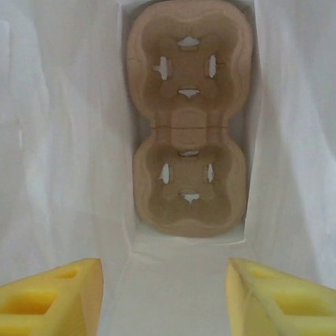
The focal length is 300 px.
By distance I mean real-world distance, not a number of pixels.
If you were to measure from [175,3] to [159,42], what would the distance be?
3.4 cm

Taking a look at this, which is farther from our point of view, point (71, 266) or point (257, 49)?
point (257, 49)

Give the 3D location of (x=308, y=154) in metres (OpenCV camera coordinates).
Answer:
(0.072, -0.007, 0.155)

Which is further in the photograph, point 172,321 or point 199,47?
point 199,47

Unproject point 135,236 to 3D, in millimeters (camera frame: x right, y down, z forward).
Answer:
(-31, 65, 284)

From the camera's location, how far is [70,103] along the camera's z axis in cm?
15.1

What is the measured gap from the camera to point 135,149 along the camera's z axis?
296 millimetres

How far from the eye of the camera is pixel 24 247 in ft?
0.37

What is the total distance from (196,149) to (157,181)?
55 mm

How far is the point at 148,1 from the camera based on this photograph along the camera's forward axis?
25.2 centimetres

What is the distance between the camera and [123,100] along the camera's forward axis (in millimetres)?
255

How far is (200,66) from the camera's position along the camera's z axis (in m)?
0.30

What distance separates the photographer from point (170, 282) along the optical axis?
0.755ft

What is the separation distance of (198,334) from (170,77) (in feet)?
0.75

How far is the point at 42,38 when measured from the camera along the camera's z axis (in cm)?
12.0

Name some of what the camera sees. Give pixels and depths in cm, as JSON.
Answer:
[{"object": "cardboard cup carrier", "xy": [188, 112], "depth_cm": 27.3}]

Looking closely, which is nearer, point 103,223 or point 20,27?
point 20,27

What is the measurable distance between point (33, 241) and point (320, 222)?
0.420ft
